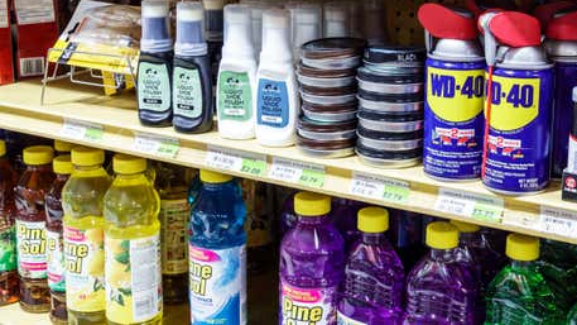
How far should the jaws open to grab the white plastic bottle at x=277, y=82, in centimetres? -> 4.2 cm
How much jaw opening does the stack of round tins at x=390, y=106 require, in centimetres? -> 6.7 cm
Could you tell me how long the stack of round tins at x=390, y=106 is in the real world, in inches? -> 4.9 in
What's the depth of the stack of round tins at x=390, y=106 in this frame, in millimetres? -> 1260 mm
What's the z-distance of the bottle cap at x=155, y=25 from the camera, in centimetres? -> 138.1 cm
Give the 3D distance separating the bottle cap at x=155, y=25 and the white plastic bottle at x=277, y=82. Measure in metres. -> 0.173 m
